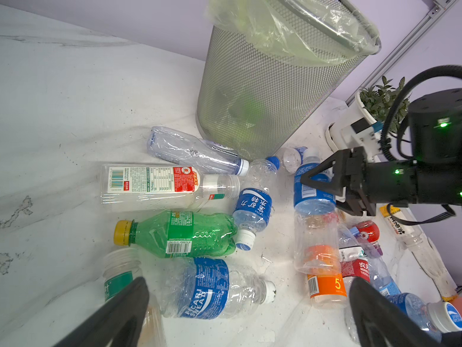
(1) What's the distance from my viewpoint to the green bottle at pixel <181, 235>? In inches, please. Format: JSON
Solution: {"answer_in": 10.4}
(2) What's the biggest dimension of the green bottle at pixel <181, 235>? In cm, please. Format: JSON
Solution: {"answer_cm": 16.0}
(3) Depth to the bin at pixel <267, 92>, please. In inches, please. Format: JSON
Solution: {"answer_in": 11.8}
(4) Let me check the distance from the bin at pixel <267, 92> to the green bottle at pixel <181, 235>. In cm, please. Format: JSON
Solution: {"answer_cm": 22.5}
